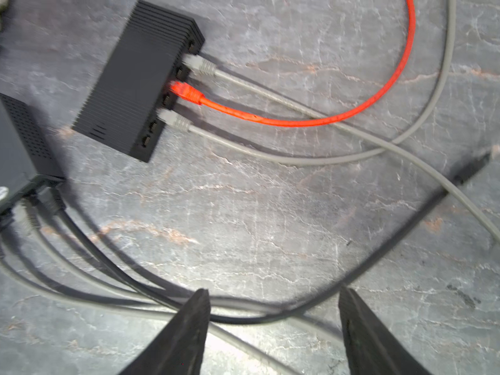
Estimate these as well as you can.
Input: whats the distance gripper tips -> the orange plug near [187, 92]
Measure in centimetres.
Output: approx. 19 cm
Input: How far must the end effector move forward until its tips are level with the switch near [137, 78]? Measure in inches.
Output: approx. 6 in
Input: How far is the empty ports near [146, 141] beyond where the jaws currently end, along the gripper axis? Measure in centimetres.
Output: approx. 14 cm
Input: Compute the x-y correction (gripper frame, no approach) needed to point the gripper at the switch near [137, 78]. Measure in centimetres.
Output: left: 13 cm / up: 8 cm
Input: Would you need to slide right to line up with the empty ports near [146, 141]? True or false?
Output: false
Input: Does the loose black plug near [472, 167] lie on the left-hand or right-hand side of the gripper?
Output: right
